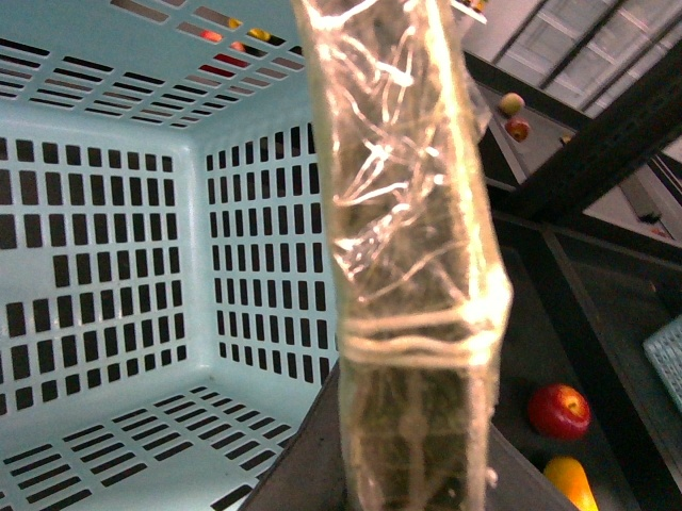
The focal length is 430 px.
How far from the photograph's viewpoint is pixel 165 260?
1.097 ft

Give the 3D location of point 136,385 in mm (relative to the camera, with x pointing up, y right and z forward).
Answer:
(-91, -149, 308)

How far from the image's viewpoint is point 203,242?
1.115 ft

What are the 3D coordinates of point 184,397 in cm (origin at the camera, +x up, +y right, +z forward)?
(-10.2, -11.6, 31.5)

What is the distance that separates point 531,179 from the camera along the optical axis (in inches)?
36.82

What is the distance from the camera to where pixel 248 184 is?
0.313 metres

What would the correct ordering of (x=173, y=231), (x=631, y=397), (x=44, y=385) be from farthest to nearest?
(x=631, y=397) > (x=173, y=231) > (x=44, y=385)

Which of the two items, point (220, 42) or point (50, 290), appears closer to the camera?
point (220, 42)

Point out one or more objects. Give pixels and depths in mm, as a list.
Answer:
- red apple [559,409]: 643 mm
- mango [570,484]: 586 mm

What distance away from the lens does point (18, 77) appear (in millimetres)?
220

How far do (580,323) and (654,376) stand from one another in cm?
29.8

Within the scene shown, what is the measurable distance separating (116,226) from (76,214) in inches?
1.10

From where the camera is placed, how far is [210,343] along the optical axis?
34.8cm

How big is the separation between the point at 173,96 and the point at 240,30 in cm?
8.4

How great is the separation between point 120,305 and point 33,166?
107 millimetres

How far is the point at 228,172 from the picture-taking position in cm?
32.0

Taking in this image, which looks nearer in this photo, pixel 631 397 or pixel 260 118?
pixel 260 118

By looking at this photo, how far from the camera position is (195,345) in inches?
13.46
